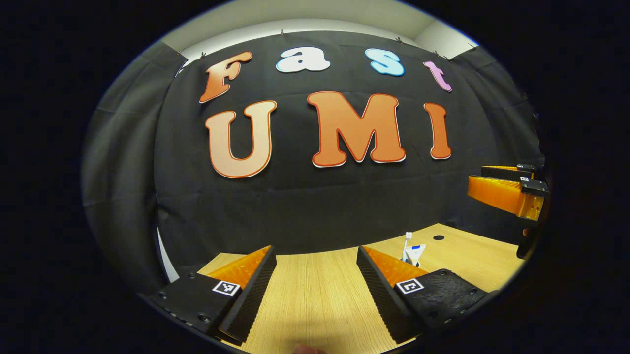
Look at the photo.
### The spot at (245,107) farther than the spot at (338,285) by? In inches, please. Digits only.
3.3

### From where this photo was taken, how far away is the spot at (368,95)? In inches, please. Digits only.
19.0

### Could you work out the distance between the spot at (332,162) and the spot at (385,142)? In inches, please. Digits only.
8.3

